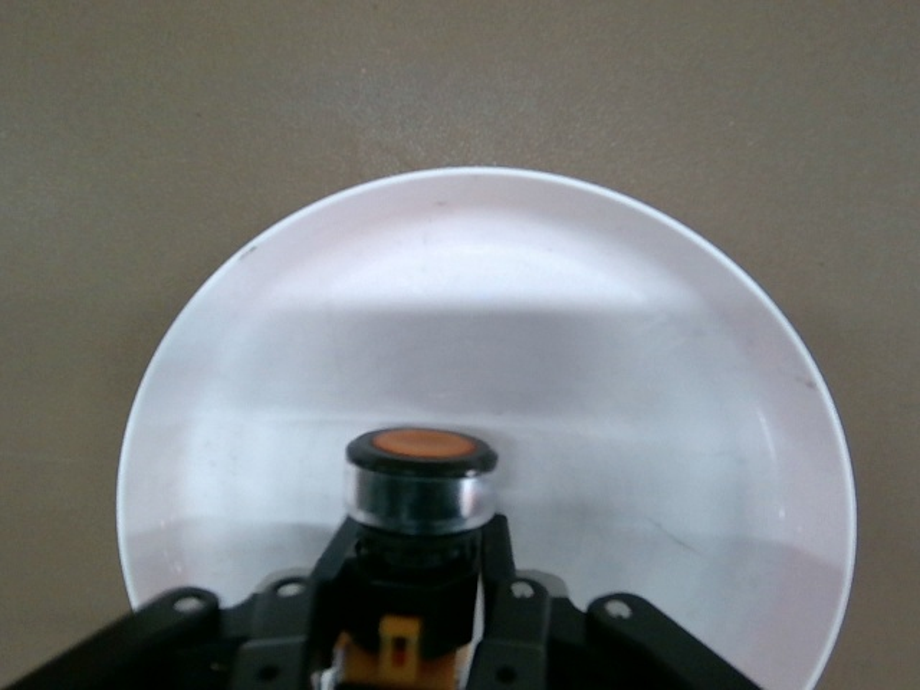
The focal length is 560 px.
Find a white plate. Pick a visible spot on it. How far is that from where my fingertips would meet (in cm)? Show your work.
Where the fingertips would meet: at (426, 549), depth: about 16.4 cm
White plate: at (535, 312), depth: about 14.0 cm
Forward = object depth - fingertip depth = 14.0 - 16.4 = -2.4 cm
Right of the fingertips: about 2.9 cm
Down from the fingertips: about -6.8 cm
Total distance = sqrt(forward^2 + right^2 + down^2) = sqrt((-2.4)^2 + 2.9^2 + (-6.8)^2) = 7.8 cm
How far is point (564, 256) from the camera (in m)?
0.135
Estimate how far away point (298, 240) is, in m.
0.134
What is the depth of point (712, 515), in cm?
14.5
